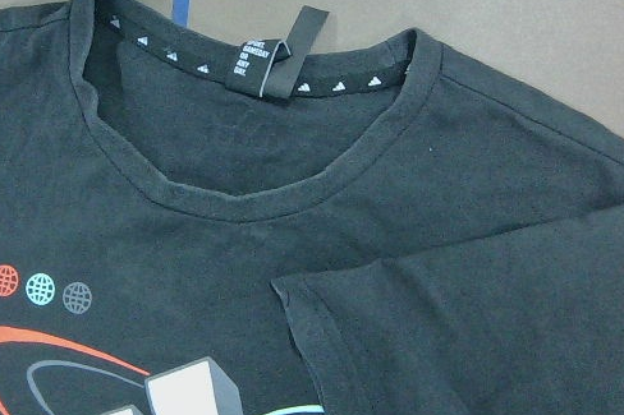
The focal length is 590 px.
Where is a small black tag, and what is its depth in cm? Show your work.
Position in the image: (255, 58)
Edges: (238, 91), (271, 40)
Size in pixels = sqrt((271 - 238)^2 + (91 - 40)^2) = 61 px
Real size: about 3.4 cm
Depth = focal length * real size / size in pixels = 590 * 3.4 / 61 = 32.9 cm
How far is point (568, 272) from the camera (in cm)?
29.2
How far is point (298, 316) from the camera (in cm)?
31.2
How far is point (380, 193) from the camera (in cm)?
31.4
